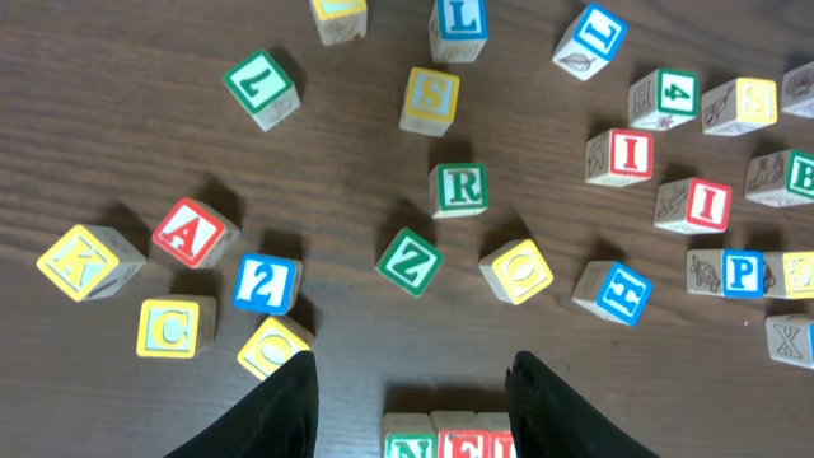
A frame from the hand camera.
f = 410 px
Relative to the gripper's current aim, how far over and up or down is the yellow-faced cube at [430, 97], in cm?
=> right 1.3, up 3.4
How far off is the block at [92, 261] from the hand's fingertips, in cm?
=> 20.7
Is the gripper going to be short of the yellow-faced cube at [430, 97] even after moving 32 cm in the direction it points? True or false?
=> False
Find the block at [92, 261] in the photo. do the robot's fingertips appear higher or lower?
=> Lower
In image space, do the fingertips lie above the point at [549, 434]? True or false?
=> True
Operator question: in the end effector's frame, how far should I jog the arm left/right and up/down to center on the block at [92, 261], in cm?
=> left 16.8, down 3.8
